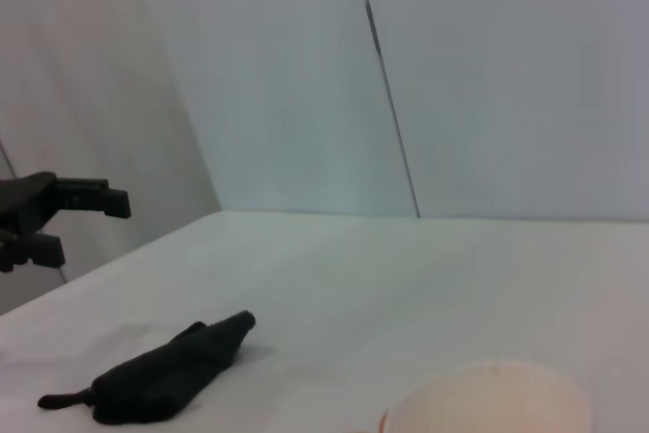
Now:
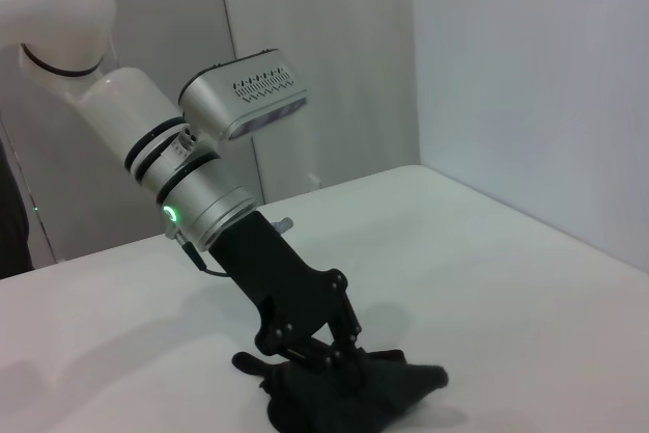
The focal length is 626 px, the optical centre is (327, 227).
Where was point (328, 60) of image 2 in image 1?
[119, 168]
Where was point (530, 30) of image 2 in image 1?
[269, 58]
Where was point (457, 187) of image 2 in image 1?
[257, 214]
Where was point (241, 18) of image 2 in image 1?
[22, 156]
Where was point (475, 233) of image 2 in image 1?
[278, 236]
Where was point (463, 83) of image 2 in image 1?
[234, 122]
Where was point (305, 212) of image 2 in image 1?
[120, 270]
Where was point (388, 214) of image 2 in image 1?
[200, 248]
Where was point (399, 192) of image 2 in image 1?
[207, 232]
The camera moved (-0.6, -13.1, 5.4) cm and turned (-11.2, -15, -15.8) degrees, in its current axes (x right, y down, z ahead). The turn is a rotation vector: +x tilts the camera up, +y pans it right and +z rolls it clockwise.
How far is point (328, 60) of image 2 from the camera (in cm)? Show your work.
In image 1: (119, 168)
Lens distortion: small
With the camera's turn undone = (119, 168) rotated by (11.2, 15, 15.8) degrees = (324, 14)
Disparity in y = 14 − 60 = -46 px
Pixels from centre = 14 − 227 = -213 px
Depth = (focal length × move down − pixels from centre × move ahead) ÷ disparity = (626 × (-13.1) − (-213) × 5.4) ÷ (-46) = (-8200.6 − (-1150.2)) ÷ (-46) = -7050.4 ÷ (-46) = 153.3 cm
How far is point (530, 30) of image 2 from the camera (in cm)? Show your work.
In image 1: (269, 58)
Lens distortion: small
With the camera's turn undone = (269, 58) rotated by (11.2, 15, 15.8) degrees = (506, -74)
Disparity in y = -74 − 30 = -104 px
Pixels from centre = -74 − 227 = -301 px
Depth = (focal length × move down − pixels from centre × move ahead) ÷ disparity = (626 × (-13.1) − (-301) × 5.4) ÷ (-104) = (-8200.6 − (-1625.4)) ÷ (-104) = -6575.2 ÷ (-104) = 63.2 cm
